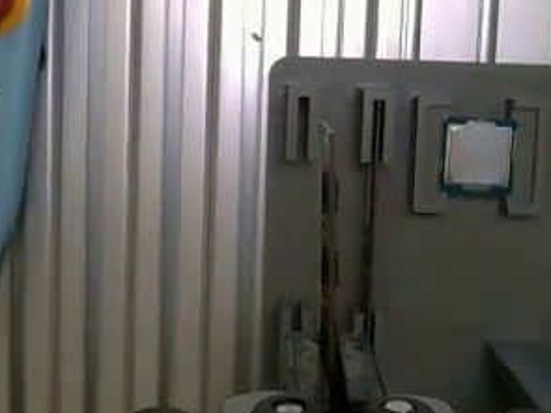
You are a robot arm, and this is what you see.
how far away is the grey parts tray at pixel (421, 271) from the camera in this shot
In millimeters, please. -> The grey parts tray at pixel (421, 271) lies at roughly 381 millimeters from the camera.
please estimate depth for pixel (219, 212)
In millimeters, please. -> Along the camera's viewing axis, pixel (219, 212) is 384 millimeters out.
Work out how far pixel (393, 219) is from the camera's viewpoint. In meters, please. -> The distance between the lens and pixel (393, 219) is 0.376 meters.
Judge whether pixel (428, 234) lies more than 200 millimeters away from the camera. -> Yep
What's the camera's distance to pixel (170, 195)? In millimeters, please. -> The estimated depth of pixel (170, 195) from the camera is 382 millimeters.
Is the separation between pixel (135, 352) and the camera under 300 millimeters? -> Nope
